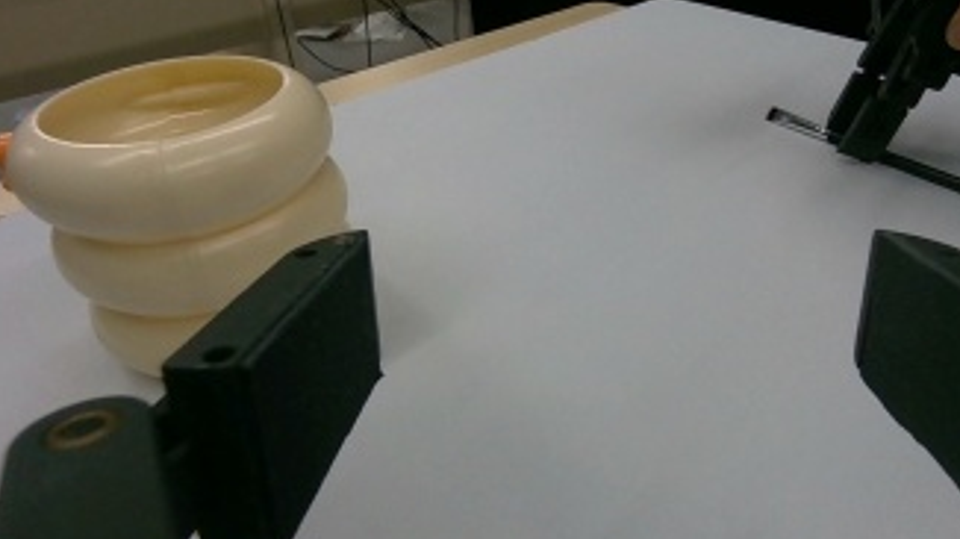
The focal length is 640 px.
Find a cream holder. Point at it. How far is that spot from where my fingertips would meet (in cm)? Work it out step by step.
Where the fingertips would meet: at (622, 263), depth ≈ 11.4 cm
Cream holder: at (172, 169), depth ≈ 19.7 cm
Ahead = object depth - fingertip depth = 19.7 - 11.4 = 8.3 cm
Right of the fingertips ≈ -13.2 cm
Down from the fingertips ≈ -2.4 cm
Total distance = √(ahead² + right² + down²) = √(8.3² + (-13.2)² + (-2.4)²) = 15.8 cm
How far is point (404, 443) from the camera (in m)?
0.223
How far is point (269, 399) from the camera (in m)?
0.069
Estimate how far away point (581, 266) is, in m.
0.305
